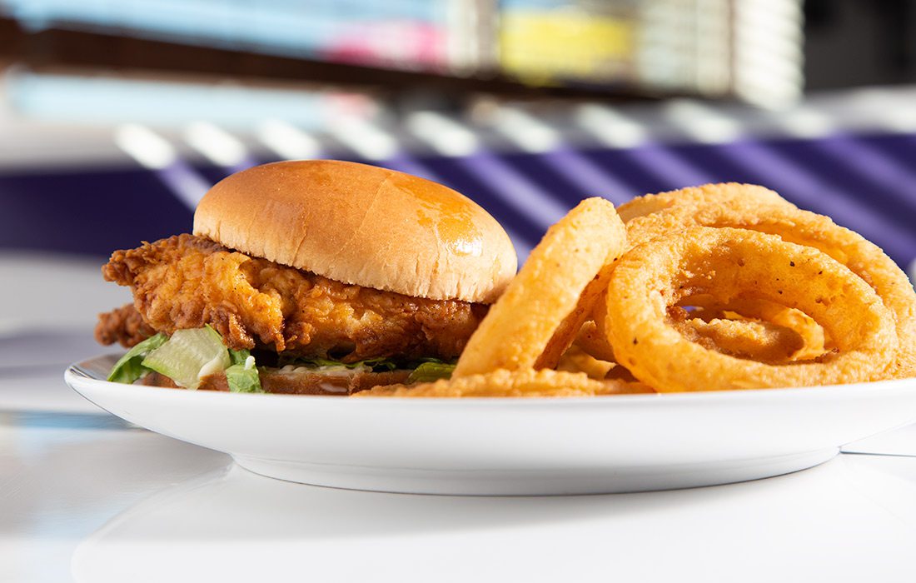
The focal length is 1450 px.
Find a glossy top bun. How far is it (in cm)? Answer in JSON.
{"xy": [362, 229], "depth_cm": 48.8}
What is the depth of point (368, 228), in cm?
48.9
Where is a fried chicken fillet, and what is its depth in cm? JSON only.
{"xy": [274, 306], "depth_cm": 49.5}
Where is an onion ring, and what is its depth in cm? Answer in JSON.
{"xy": [510, 385], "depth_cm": 41.8}
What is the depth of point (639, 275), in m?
0.45
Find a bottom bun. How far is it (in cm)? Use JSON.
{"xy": [298, 381], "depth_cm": 50.4}
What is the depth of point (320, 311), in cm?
49.7
